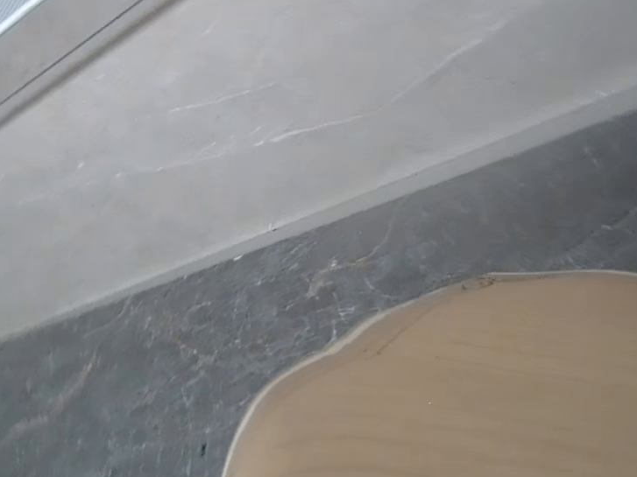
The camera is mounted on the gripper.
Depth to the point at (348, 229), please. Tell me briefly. The point at (348, 229) sits 19.6 inches from the camera.
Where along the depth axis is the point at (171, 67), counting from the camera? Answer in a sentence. From the lens, the point at (171, 67) is about 17.3 inches away.
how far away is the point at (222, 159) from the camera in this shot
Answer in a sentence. Measured from the camera, the point at (222, 159) is 19.9 inches away.
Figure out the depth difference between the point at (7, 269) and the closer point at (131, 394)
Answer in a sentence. The distance from the camera to the point at (7, 269) exceeds that to the point at (131, 394) by 4.3 inches.
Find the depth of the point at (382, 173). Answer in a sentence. The distance from the camera to the point at (382, 173) is 20.0 inches.
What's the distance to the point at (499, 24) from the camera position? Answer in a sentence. The camera sees the point at (499, 24) at a depth of 16.4 inches.
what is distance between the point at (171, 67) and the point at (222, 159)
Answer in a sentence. A string stretched from the point at (171, 67) to the point at (222, 159) would measure 3.6 inches.
